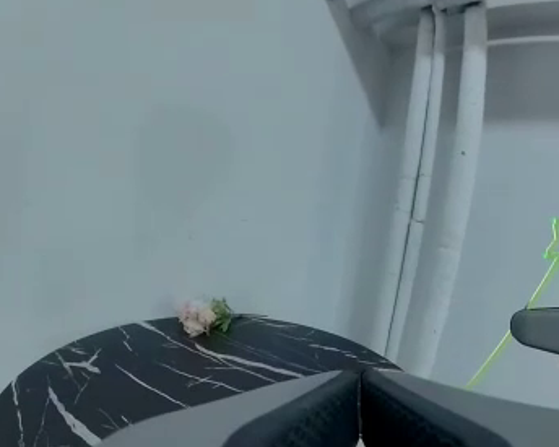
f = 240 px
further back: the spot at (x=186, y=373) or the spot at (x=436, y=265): spot at (x=436, y=265)
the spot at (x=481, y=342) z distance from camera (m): 0.686
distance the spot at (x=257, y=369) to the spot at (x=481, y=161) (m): 1.109
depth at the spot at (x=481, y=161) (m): 0.789
